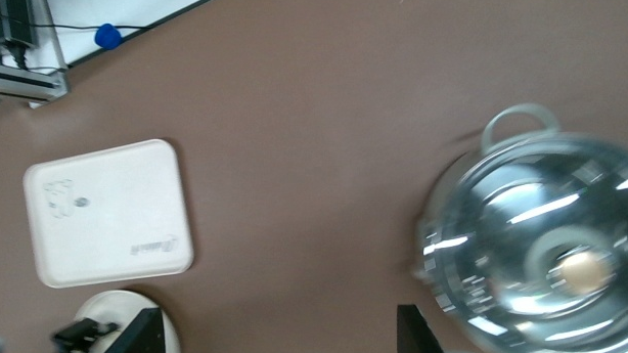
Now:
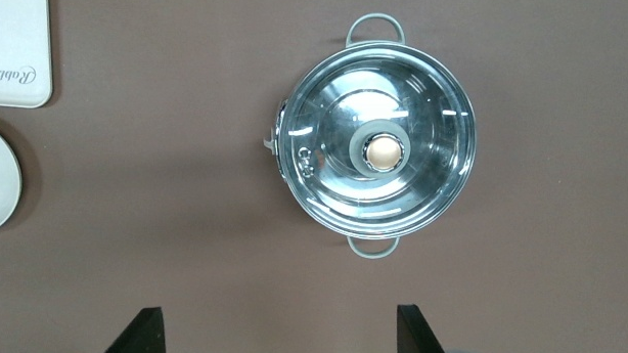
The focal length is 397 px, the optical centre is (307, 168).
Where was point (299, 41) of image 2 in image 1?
[421, 149]
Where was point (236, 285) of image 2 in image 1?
out of view
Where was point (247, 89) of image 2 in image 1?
[377, 211]
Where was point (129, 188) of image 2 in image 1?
[278, 337]
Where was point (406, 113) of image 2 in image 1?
[573, 199]
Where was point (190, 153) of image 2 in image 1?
[333, 290]
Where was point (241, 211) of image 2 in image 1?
hidden
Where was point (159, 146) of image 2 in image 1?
[300, 288]
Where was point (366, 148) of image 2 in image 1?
[558, 268]
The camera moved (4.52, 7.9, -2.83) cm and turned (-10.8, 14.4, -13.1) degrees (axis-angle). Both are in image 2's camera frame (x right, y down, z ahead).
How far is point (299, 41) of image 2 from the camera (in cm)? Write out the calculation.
In image 1: (421, 149)
Lens distortion: small
Without the rotation = (421, 149) rotated by (10.8, -14.4, 13.1) degrees = (330, 90)
Parallax in y = 90 − 41 = 49 px
Pixels from centre = 90 − 168 = -78 px
Depth = (focal length × move down − pixels from centre × move ahead) ÷ parallax = (397 × 7.9 − (-78) × (-2.83)) ÷ 49 = (3136.3 − 220.74) ÷ 49 = 2915.56 ÷ 49 = 59.5 cm
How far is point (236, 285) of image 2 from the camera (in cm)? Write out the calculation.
In image 1: out of view, so can't triangulate
Estimated depth ≈ 66.7 cm
